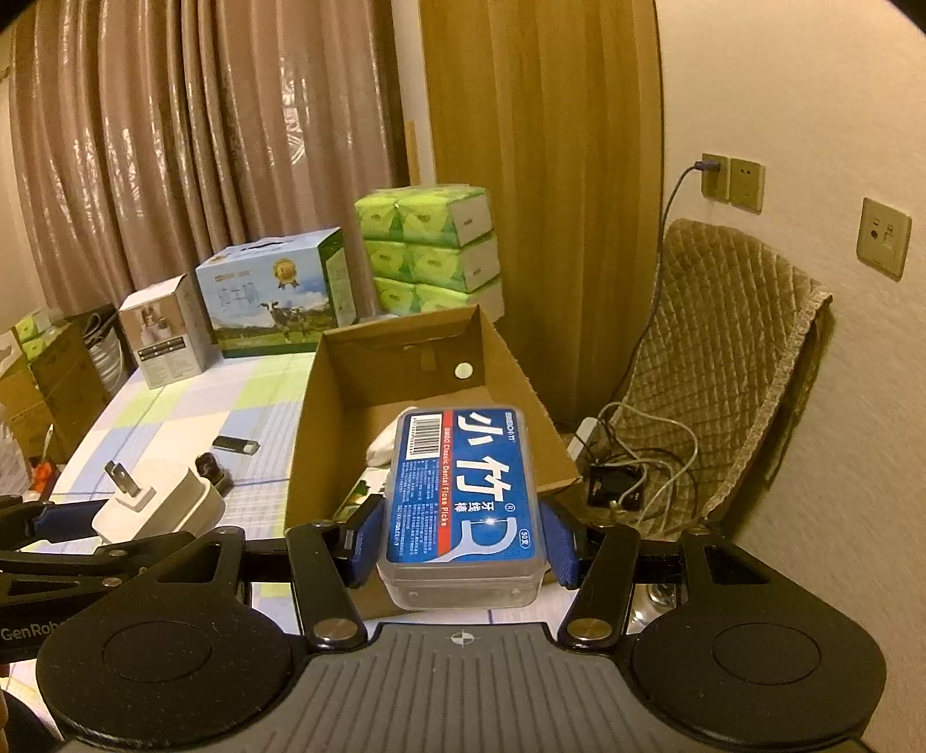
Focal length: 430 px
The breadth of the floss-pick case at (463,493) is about five centimetres.
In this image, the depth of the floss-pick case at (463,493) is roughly thirteen centimetres.
